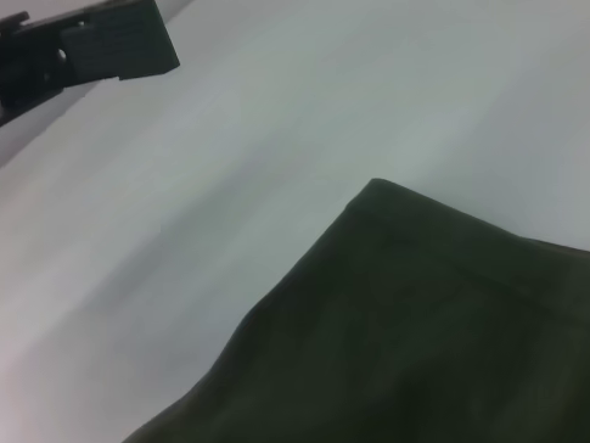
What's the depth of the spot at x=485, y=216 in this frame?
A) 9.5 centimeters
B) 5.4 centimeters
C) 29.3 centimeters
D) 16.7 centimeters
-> C
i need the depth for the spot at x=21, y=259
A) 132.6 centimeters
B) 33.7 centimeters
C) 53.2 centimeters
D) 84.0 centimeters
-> C
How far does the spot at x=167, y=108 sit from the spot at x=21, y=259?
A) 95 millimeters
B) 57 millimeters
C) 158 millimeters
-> C
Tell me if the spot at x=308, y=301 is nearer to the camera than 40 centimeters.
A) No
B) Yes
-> B
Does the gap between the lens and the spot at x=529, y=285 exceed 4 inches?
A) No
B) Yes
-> B
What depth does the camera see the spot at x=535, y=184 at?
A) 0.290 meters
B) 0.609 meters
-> A
